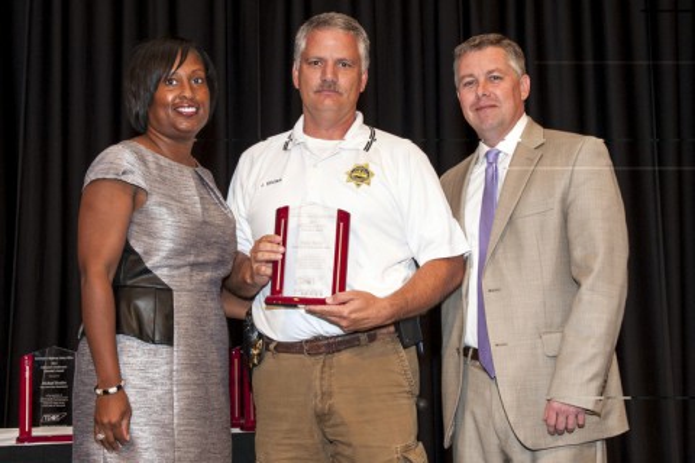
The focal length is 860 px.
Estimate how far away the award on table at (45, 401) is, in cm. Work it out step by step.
Edge pixels: (47, 347), (44, 442)
Physical span ~ 34.9 cm
Span in the image = sqrt((47 - 44)**2 + (442 - 347)**2) = 95 px
Depth = focal length * physical span / span in the image = 860 * 34.9 / 95 = 315.9 cm
